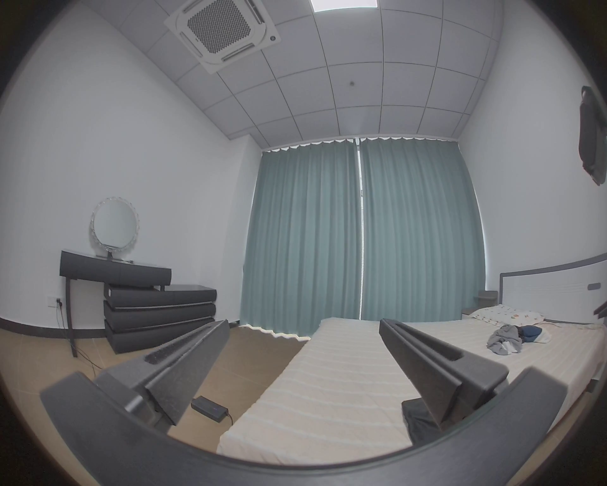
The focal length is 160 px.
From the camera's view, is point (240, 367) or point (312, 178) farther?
point (312, 178)

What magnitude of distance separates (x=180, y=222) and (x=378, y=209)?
2.422 m

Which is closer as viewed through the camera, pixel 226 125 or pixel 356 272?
pixel 356 272

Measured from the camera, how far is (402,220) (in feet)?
5.937

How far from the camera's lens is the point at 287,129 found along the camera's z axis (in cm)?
216.8

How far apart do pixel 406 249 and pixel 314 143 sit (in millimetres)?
2088

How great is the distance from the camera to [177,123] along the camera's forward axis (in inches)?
56.14

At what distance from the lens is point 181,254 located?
1.698 meters

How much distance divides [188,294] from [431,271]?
2.699 meters

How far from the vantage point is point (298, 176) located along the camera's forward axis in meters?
2.362

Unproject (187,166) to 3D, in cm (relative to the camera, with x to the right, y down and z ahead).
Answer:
(-144.4, -96.3, 169.9)

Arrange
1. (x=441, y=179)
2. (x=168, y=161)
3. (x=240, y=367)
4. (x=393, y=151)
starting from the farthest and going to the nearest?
(x=393, y=151)
(x=441, y=179)
(x=168, y=161)
(x=240, y=367)

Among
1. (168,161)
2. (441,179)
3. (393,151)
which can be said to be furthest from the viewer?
(393,151)

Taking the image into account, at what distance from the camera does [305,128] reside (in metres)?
2.139

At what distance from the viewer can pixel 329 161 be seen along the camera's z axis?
7.411 feet

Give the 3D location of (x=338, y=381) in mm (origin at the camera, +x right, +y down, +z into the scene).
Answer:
(140, 537, 516)

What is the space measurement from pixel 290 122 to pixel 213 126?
117.5 cm

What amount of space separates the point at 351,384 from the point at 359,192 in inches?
79.99

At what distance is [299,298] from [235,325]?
1024mm

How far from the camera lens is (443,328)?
103.2 centimetres

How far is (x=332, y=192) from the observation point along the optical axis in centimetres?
214.6

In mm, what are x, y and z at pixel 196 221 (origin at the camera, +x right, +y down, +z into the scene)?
(-1377, -276, 1917)
